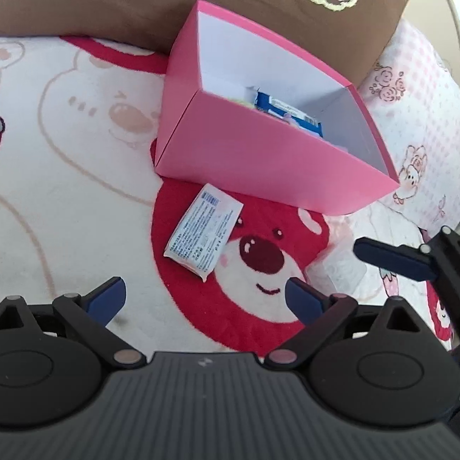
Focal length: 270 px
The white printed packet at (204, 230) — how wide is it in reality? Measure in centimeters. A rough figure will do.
Somewhere near 4 cm.
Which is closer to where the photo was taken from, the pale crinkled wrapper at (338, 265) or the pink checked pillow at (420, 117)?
The pale crinkled wrapper, I think.
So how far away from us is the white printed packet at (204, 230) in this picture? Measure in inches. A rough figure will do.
I'd estimate 8 in.
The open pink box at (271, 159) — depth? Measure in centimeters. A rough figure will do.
That's 22 cm.
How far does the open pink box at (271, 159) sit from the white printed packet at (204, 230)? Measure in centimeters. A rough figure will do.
Approximately 9 cm.
